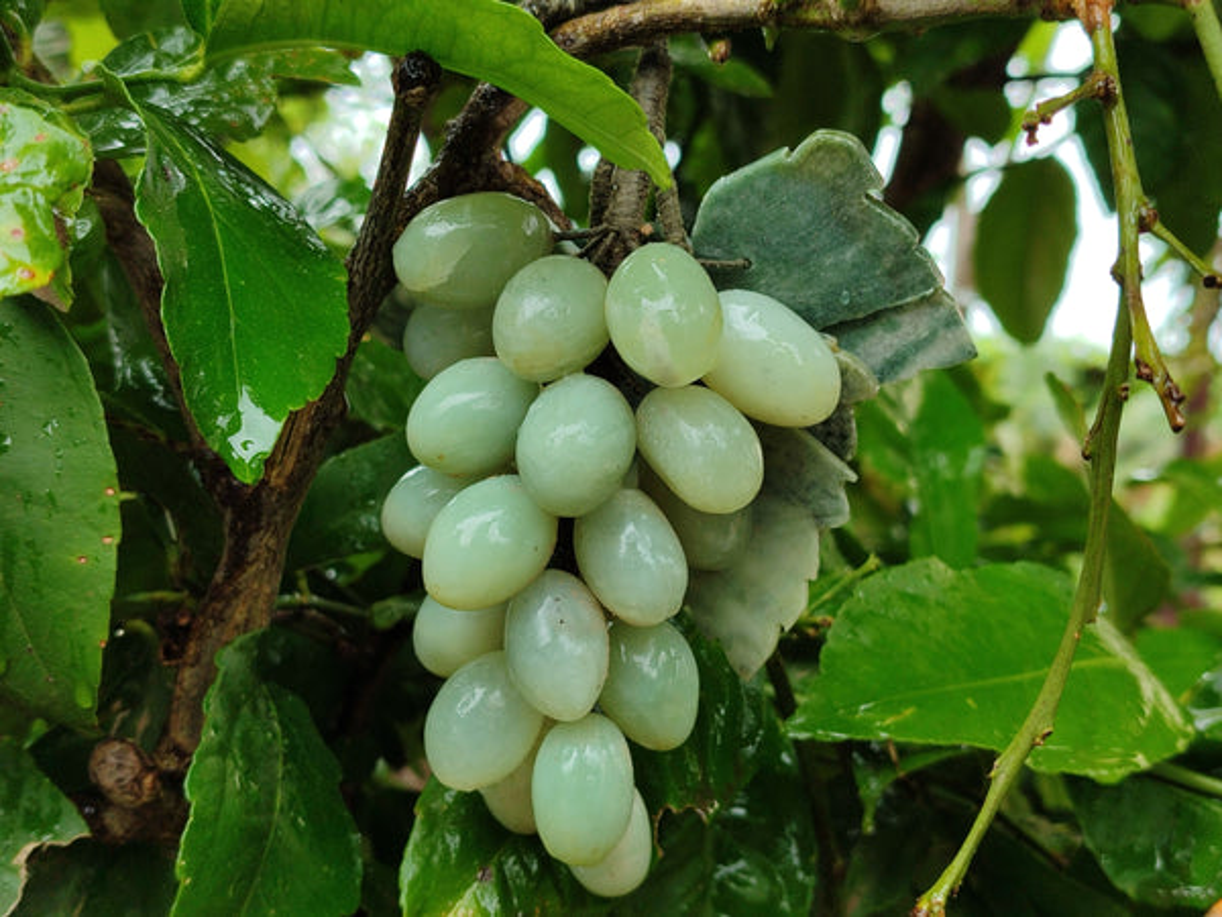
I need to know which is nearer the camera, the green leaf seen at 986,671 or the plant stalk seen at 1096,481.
In the comparison between the green leaf seen at 986,671 and the plant stalk seen at 1096,481, the closer to the camera is the plant stalk.

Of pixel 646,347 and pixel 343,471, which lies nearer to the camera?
In the depth comparison of pixel 646,347 and pixel 343,471, the closer one is pixel 646,347.

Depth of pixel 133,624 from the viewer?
The camera sees pixel 133,624 at a depth of 46.4 centimeters.

